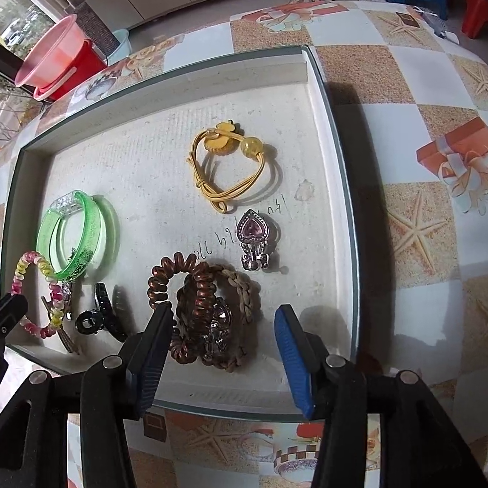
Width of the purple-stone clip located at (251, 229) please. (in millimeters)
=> 16 mm
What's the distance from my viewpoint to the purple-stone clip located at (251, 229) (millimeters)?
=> 145 mm
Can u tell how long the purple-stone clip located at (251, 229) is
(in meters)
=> 0.033 m
